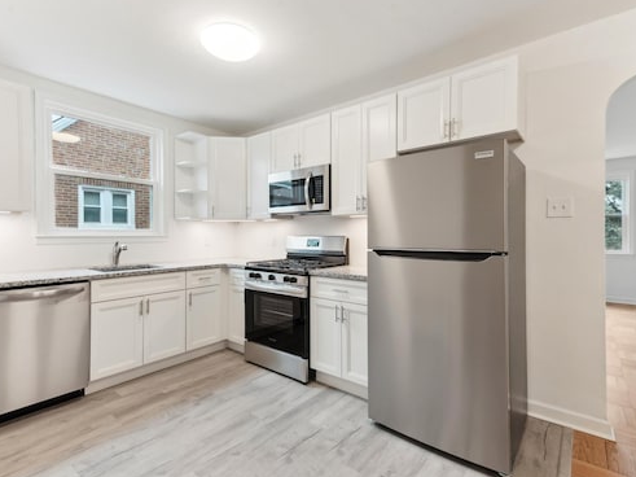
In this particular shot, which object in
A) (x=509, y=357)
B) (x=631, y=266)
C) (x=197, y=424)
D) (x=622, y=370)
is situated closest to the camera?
(x=509, y=357)

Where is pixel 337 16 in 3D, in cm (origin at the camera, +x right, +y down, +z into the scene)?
(11, -132, 210)

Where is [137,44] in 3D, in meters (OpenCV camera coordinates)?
(-1.23, -1.32, 2.32)

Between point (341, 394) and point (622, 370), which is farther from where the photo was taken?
point (622, 370)

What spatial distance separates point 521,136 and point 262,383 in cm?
264

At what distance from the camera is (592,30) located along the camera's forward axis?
2.30 metres

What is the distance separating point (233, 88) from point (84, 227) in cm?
187

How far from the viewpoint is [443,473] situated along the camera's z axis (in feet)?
6.18

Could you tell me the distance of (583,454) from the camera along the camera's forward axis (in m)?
2.07

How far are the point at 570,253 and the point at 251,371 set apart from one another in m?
2.60

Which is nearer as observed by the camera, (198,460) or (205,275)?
(198,460)

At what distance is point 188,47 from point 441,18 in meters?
1.65

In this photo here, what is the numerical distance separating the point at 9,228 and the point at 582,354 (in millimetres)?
4205

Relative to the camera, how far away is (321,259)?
3.48 m

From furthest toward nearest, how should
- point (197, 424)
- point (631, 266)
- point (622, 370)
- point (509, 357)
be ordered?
1. point (631, 266)
2. point (622, 370)
3. point (197, 424)
4. point (509, 357)

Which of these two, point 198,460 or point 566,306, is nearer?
point 198,460

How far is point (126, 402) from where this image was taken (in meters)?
2.53

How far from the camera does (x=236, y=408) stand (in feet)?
8.09

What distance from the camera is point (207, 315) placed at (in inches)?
136

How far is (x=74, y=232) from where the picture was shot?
302cm

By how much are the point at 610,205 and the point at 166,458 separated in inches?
303

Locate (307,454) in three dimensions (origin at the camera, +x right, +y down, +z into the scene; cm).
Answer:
(-7, 123, 200)

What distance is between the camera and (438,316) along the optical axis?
78.4 inches
